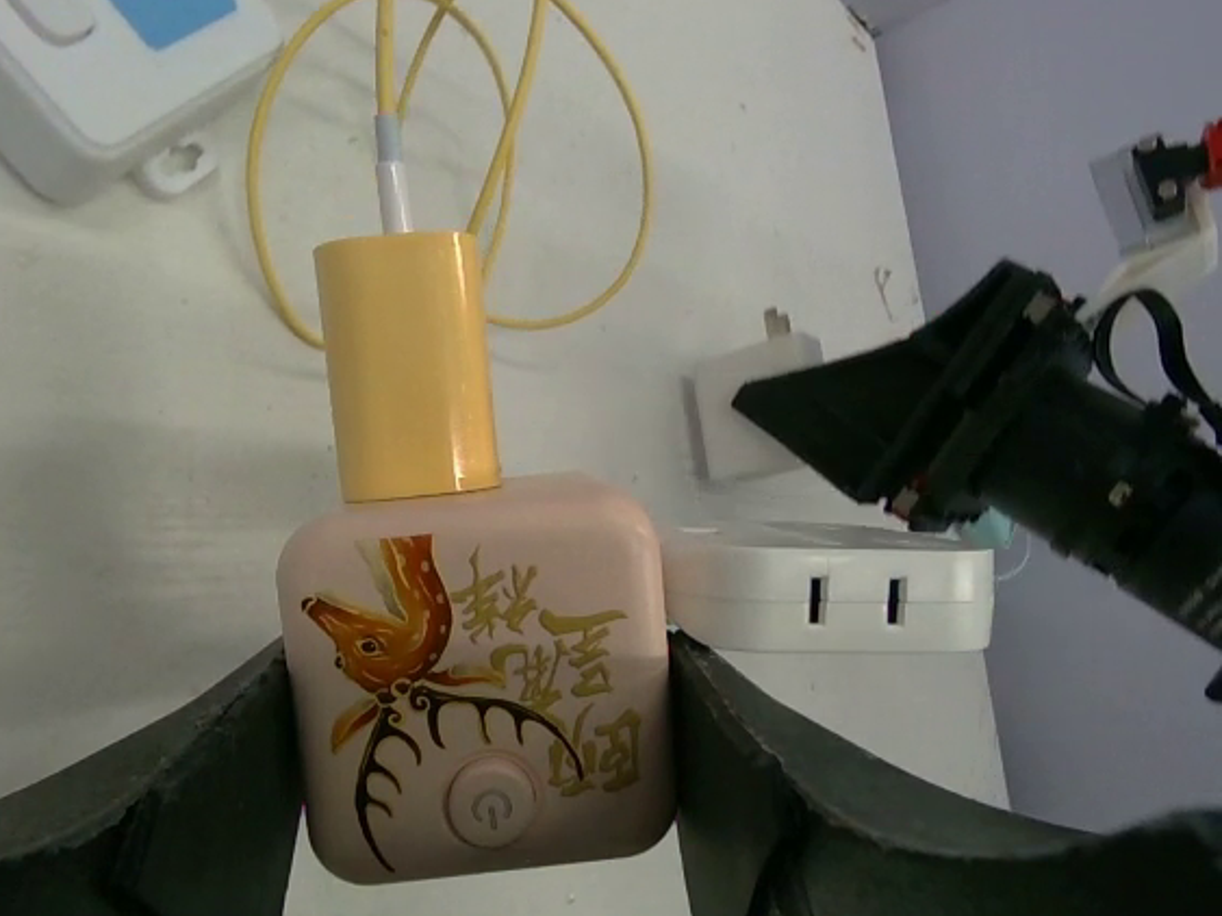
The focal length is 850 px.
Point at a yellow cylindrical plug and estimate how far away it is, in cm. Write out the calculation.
Position in the image: (400, 296)
Edge pixels: (328, 373), (488, 357)
Apparent span = √((488 - 328)² + (373 - 357)²) = 161 px
Real span ≈ 2.5 cm
Distance = focal length · real span / apparent span = 850 · 2.5 / 161 = 13.2 cm
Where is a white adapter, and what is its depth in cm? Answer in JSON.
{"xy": [90, 79], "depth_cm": 18.6}
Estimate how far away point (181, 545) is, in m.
0.21
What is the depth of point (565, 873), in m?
0.29
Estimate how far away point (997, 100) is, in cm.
74.2
